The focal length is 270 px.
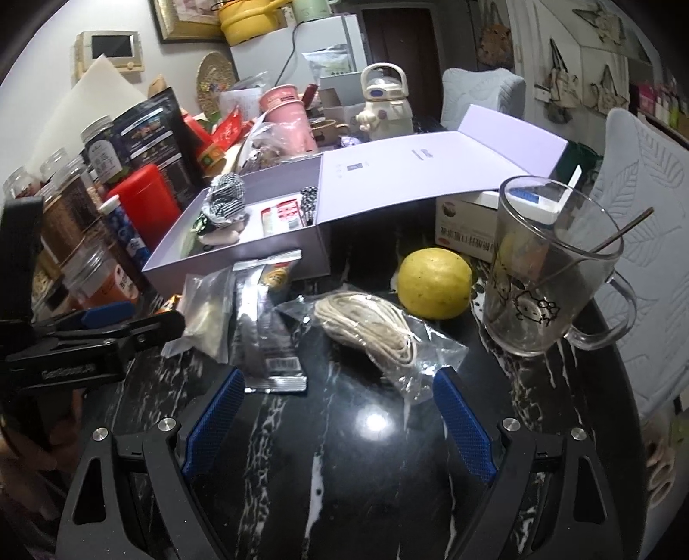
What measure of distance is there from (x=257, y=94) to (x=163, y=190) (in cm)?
34.0

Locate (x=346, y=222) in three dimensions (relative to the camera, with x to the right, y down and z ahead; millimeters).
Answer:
(9, -91, 328)

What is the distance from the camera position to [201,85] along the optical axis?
45.1 cm

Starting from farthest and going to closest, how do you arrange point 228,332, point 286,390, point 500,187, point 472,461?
point 228,332
point 286,390
point 500,187
point 472,461

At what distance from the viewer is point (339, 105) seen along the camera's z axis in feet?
1.61

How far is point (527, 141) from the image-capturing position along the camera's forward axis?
19.6 cm

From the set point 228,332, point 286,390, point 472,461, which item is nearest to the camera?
point 472,461

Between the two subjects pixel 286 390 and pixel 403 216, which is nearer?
pixel 286 390

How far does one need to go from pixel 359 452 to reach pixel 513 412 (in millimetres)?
108

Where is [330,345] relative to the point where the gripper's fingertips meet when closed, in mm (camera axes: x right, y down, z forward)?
(-9, 5, 81)

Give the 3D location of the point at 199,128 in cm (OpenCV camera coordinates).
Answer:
(-24.9, -29.6, 35.7)

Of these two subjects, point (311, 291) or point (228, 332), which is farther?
point (311, 291)

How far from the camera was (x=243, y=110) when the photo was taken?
1.556ft

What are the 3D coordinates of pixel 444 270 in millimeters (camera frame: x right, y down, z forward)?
(72, -16, 172)

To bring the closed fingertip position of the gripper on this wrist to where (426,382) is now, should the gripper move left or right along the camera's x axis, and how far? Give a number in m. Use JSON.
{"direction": "right", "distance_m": 0.053}

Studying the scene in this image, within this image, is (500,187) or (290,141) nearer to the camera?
(500,187)

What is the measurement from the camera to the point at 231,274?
23.5 cm

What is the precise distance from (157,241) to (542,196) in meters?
0.47

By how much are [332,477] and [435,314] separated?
5.23 inches

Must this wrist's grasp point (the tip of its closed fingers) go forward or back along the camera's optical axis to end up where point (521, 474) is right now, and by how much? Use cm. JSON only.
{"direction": "back", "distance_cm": 8.4}

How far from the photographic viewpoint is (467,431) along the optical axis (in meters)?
0.07

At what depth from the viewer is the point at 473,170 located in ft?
0.73

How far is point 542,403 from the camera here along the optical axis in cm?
13.5

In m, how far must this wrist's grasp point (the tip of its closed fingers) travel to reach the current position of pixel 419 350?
0.06

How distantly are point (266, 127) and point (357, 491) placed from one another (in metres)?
0.47

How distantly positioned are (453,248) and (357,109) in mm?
458

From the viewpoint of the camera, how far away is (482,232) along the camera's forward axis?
21.8 cm
